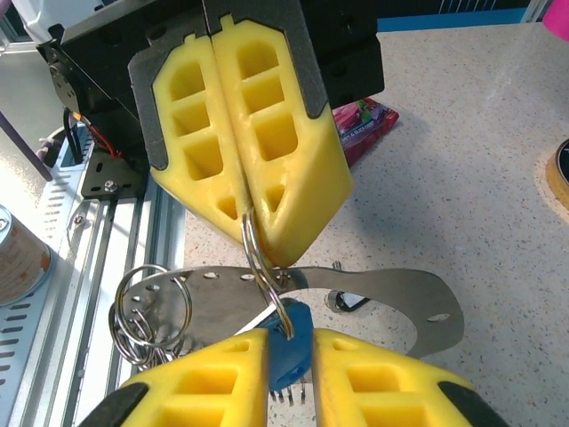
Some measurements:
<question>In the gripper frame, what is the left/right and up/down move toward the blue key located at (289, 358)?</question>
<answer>0.000 m to the left, 0.011 m down</answer>
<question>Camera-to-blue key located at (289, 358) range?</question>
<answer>roughly 0.103 m</answer>
